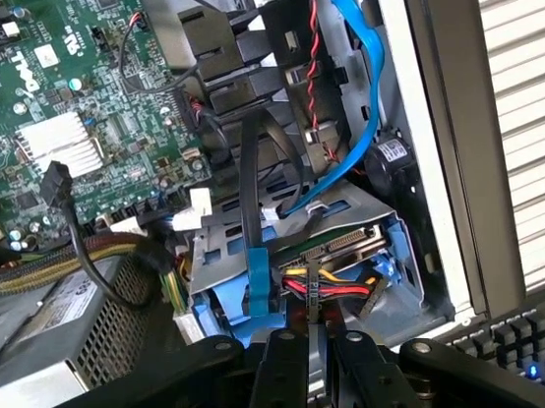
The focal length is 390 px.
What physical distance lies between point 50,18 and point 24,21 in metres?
0.017

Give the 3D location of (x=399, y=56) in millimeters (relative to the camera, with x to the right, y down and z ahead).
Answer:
(54, -62, 161)

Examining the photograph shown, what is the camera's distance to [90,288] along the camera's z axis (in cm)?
24.9

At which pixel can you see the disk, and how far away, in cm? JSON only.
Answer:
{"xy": [346, 243], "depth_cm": 20.1}

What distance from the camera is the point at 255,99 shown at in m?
0.229

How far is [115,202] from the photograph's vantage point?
12.15 inches

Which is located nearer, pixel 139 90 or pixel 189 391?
pixel 189 391

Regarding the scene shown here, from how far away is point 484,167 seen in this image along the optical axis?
7.09 inches

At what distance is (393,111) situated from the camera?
207mm

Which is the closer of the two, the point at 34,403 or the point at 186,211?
the point at 34,403

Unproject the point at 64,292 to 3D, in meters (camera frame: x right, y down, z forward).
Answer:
(-0.139, 0.059, 0.260)

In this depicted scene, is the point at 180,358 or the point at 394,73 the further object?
the point at 394,73

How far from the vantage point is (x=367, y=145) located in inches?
8.43

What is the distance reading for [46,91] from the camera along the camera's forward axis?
278 mm

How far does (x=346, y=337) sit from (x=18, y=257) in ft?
0.784

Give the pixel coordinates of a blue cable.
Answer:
[375, 80]

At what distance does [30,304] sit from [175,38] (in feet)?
0.695

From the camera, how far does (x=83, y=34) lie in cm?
27.3

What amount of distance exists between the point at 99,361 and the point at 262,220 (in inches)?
4.67
